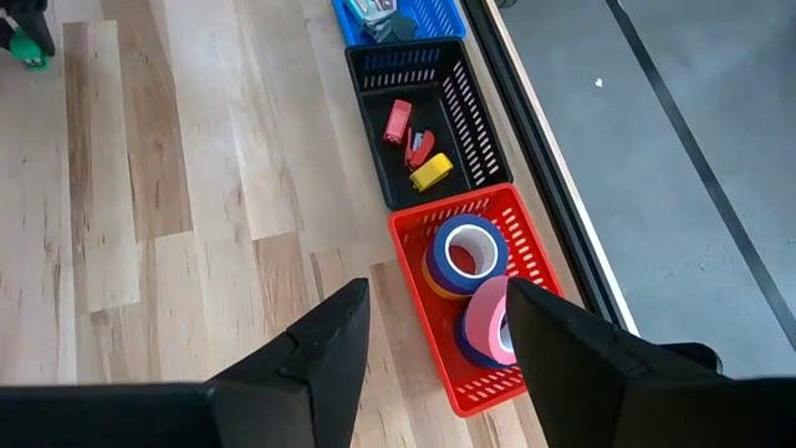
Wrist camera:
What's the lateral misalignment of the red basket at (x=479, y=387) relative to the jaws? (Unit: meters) Right by 0.048 meters
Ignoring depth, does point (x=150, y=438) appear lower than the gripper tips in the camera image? Yes
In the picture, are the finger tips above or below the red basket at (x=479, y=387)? Above
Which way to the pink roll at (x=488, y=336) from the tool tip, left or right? Right
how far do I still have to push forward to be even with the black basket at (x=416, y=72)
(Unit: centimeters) 33.3 centimeters
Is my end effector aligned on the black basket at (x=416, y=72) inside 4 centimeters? No
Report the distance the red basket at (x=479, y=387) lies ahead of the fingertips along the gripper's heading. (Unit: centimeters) 15.1 centimeters
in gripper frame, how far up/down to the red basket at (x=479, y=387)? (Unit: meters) Down by 0.173 meters
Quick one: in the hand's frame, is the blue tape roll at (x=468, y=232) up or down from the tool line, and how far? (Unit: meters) Down by 0.065 meters
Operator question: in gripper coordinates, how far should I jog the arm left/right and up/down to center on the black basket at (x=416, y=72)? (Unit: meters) Right by 0.001 meters, up by 0.056 meters
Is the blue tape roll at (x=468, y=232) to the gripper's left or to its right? Right
